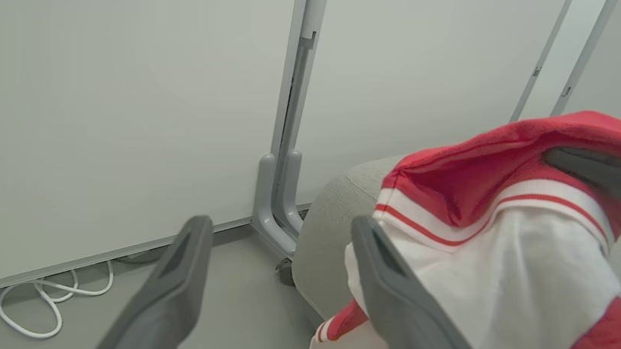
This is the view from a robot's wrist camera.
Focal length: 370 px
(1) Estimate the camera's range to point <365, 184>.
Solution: 54.5 cm
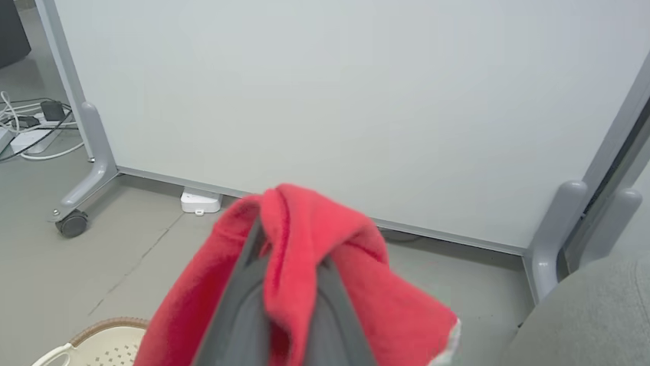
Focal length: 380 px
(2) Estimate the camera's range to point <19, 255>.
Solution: 71.2 cm
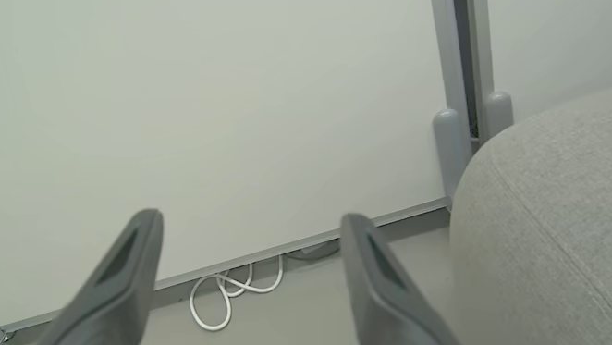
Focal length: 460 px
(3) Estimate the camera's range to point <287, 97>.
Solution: 67.8 cm
